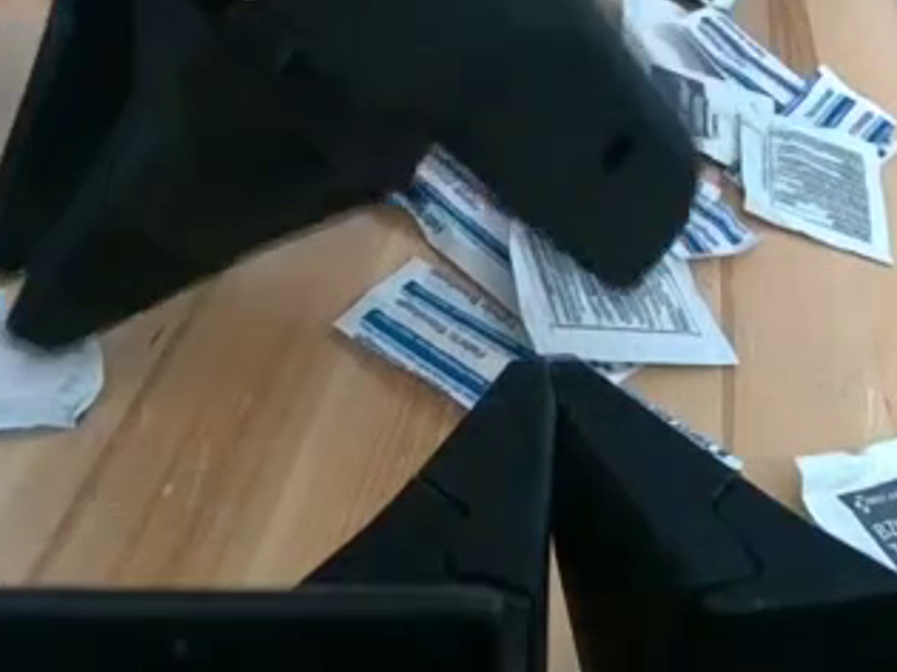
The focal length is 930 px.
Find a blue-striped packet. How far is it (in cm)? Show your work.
Position in the image: (832, 106)
Edges: (805, 91), (892, 156)
Apparent size = sqrt((892 - 805)^2 + (156 - 91)^2) = 109 px
Actual size ≈ 3.8 cm
Distance from the camera = focal length * actual size / apparent size = 930 * 3.8 / 109 = 32.4 cm
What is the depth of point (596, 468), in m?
0.08
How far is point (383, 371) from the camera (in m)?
0.20
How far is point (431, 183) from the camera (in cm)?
25.2
